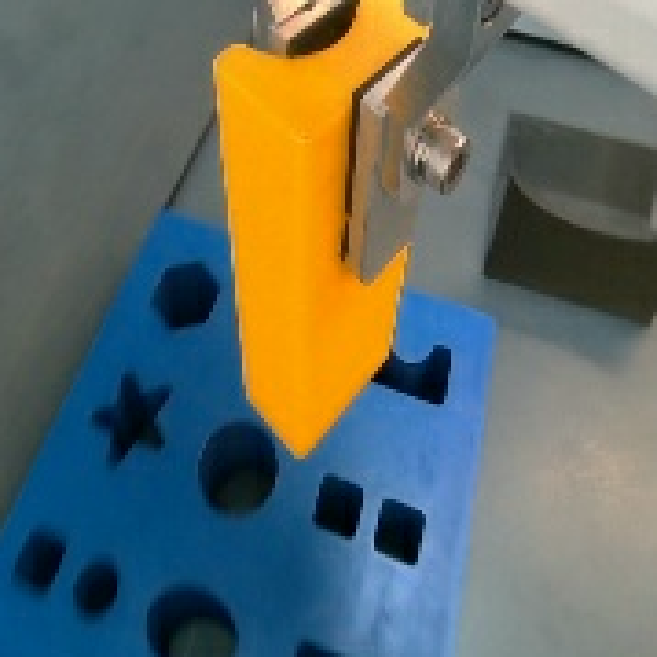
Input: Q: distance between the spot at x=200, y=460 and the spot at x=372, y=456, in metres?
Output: 0.093 metres
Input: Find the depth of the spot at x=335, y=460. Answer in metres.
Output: 0.311 metres
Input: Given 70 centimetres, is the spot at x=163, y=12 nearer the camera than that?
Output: Yes
